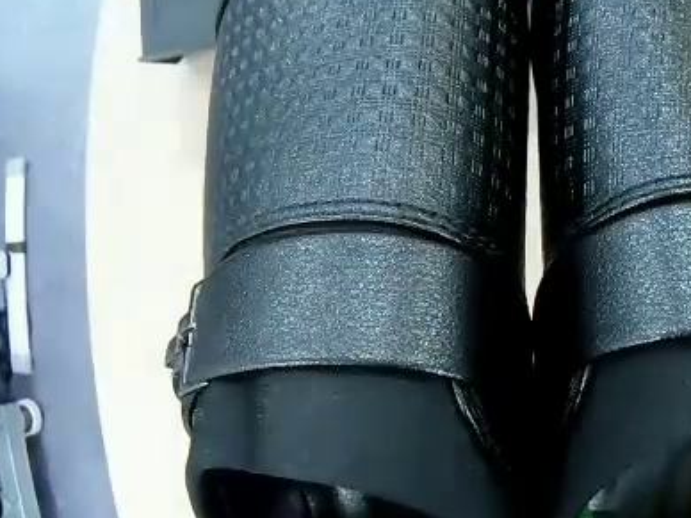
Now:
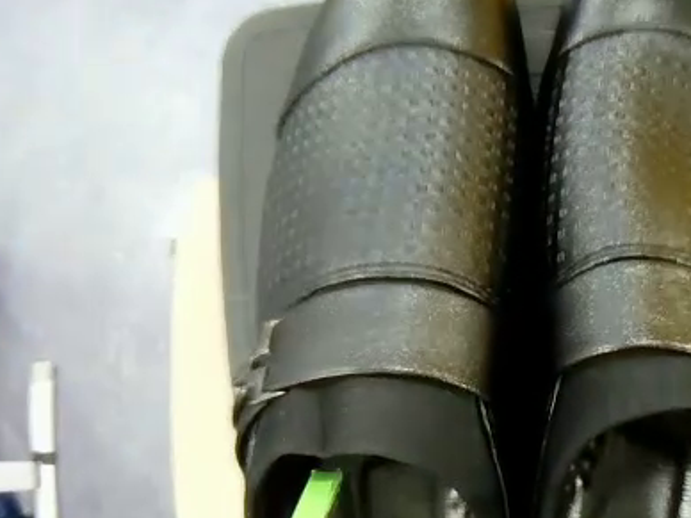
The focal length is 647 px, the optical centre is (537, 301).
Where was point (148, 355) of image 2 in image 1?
hidden
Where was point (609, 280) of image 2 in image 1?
moved
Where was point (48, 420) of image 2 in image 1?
[20, 212]
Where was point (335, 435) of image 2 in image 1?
moved
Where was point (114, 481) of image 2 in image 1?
[80, 260]
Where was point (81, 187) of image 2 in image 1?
out of view
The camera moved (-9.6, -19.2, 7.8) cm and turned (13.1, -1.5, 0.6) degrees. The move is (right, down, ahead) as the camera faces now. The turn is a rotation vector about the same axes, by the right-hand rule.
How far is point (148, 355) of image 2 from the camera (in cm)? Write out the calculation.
Same point in image 1: hidden, so can't triangulate
Estimated depth ≈ 121.7 cm
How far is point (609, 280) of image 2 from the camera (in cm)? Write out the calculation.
Same point in image 1: it moved, so can't triangulate
Estimated depth ≈ 13.4 cm
